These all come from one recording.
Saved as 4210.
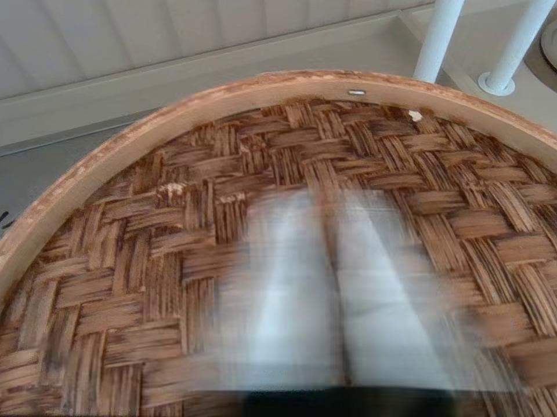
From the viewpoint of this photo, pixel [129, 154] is 0.177 metres away.
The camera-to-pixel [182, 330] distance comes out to 0.125 metres.
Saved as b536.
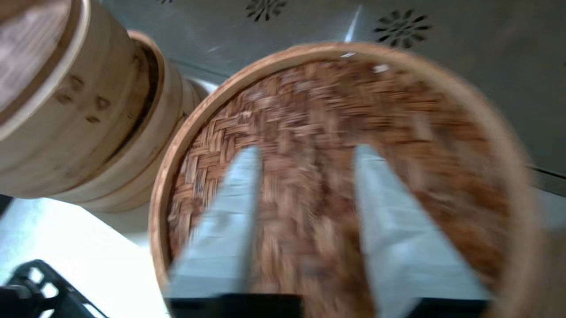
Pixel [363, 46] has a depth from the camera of 0.232 metres.
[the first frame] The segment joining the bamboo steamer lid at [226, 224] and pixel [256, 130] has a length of 0.057 metres.
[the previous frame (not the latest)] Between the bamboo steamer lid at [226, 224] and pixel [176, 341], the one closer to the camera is pixel [176, 341].
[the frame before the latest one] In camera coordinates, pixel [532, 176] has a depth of 0.159 metres.
